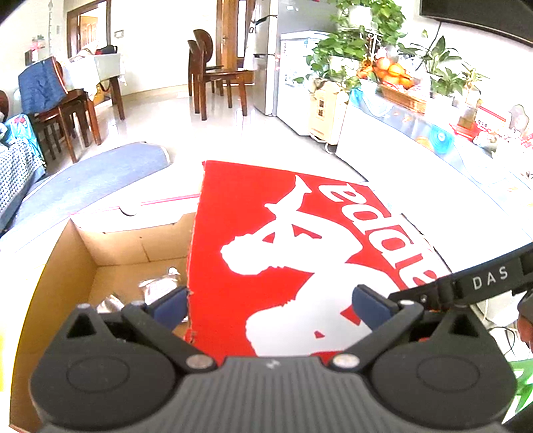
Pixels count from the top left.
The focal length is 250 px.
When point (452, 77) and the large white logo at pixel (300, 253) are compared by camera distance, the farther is point (452, 77).
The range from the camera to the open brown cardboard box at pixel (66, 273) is 0.288m.
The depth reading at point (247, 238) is 0.194m.
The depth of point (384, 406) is 0.040m.
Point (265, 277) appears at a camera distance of 0.168m.
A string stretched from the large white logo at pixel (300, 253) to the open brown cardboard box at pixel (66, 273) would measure 0.363m.
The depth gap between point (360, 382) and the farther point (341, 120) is 1.187m.
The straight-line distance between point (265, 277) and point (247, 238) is 0.039m.
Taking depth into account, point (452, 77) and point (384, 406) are 1.266m apart.
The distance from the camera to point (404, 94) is 0.831m.
